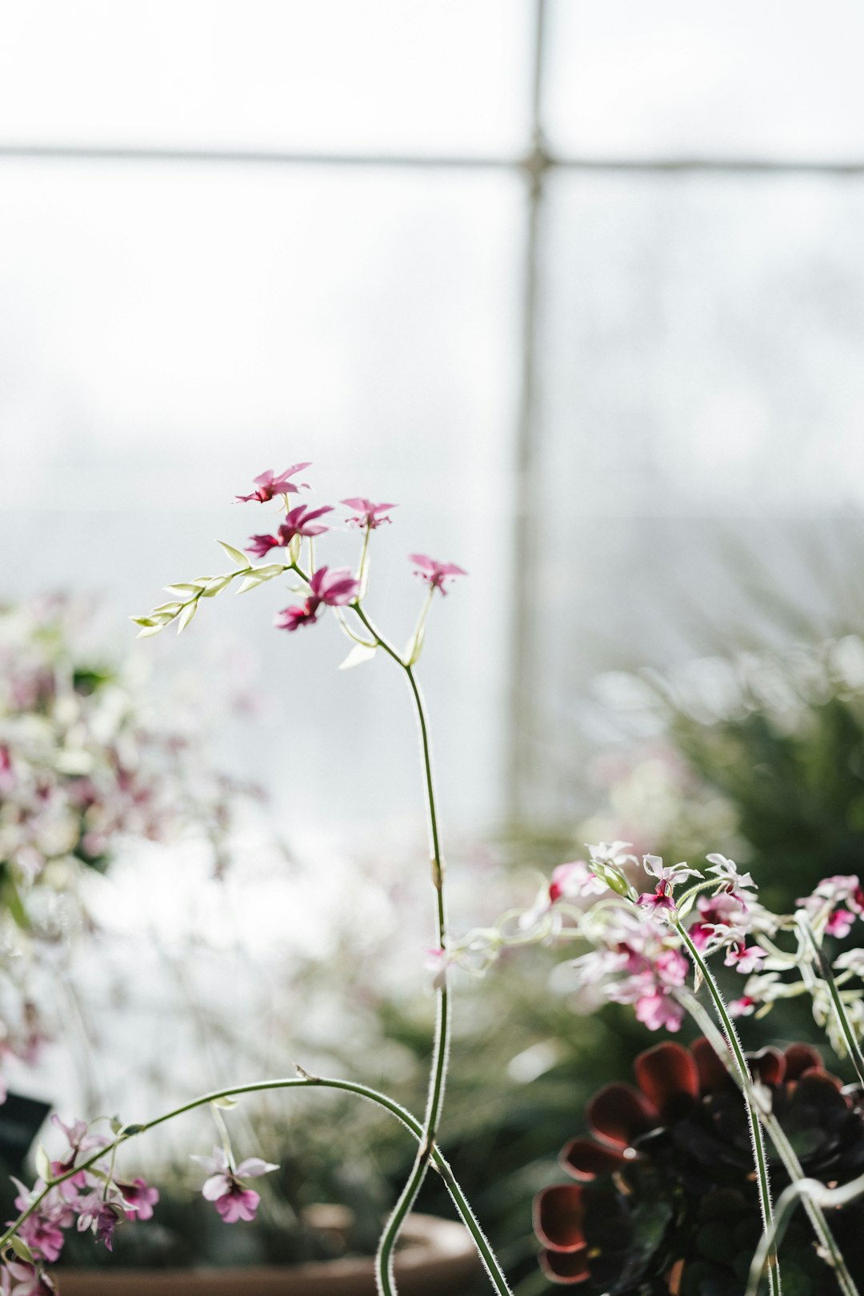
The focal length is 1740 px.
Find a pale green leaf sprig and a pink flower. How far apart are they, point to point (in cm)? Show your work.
Pale green leaf sprig: at (206, 591), depth ≈ 70.9 cm
Pink flower: at (319, 595), depth ≈ 69.3 cm
Difference across the image ≈ 4.7 cm
Depth difference = 70.9 − 69.3 = 1.6 cm
Distance = √(difference across the image² + depth difference²) = √(4.7² + 1.6²) = 5.0 cm
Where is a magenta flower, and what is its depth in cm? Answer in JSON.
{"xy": [290, 529], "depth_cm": 71.1}
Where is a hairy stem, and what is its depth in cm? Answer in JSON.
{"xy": [445, 997], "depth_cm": 71.7}
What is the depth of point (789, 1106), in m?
0.839
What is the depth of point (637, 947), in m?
0.821
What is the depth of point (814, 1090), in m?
0.837
